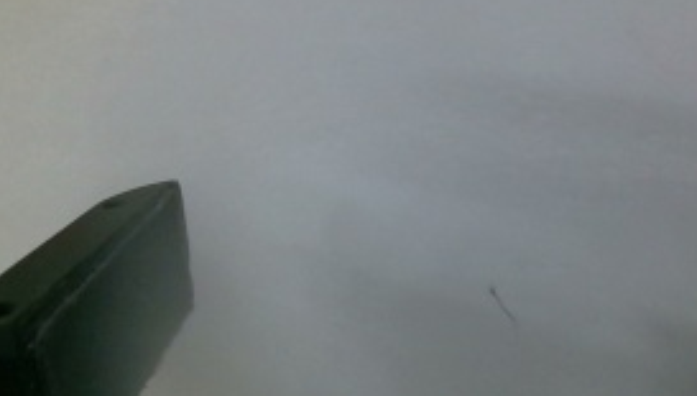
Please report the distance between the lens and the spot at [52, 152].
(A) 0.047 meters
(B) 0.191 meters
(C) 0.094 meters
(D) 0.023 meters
(B)
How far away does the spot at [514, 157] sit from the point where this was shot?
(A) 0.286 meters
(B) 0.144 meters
(B)
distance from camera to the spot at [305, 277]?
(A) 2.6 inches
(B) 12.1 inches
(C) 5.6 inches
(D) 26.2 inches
(C)
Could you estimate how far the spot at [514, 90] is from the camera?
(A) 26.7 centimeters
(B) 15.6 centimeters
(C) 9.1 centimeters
(B)
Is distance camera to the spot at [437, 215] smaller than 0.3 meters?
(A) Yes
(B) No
(A)
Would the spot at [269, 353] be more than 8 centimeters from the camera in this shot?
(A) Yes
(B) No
(A)
